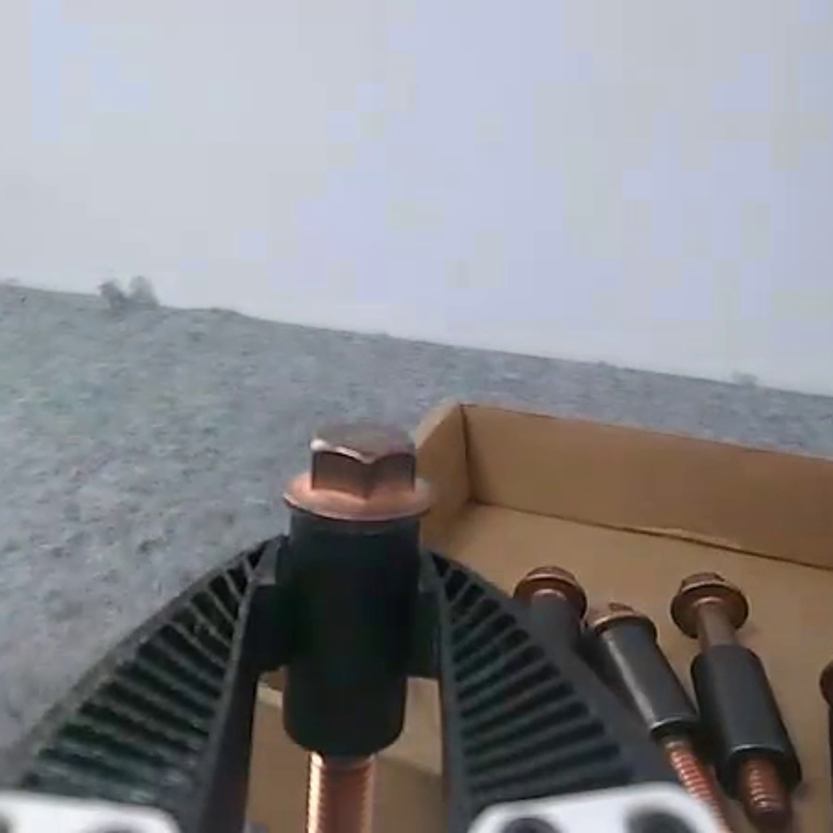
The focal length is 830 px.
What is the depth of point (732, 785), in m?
0.181
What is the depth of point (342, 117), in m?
0.429
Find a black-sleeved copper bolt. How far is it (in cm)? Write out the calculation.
Position in the image: (758, 763)
Edge pixels: (701, 714), (771, 691)
Size in the image = √((771 − 701)² + (714 − 691)²) = 74 px
Physical size ≈ 1.7 cm
Depth = focal length × physical size / size in the image = 830 × 1.7 / 74 = 19.1 cm
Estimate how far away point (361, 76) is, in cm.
41.7
